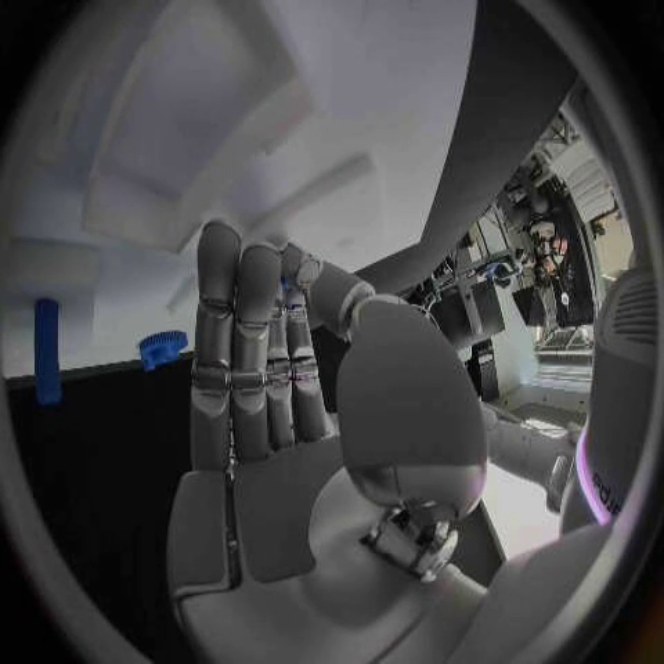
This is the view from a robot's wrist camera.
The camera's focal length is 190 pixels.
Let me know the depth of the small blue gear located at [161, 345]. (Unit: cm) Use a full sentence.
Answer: The small blue gear located at [161, 345] has a depth from the camera of 16 cm.
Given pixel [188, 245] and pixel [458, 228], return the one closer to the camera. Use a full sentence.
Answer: For pixel [188, 245] versus pixel [458, 228], closer to the camera is pixel [188, 245].
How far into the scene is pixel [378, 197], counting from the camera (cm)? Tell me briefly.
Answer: Pixel [378, 197] is at a depth of 11 cm.
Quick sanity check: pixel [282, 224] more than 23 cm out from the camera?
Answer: No
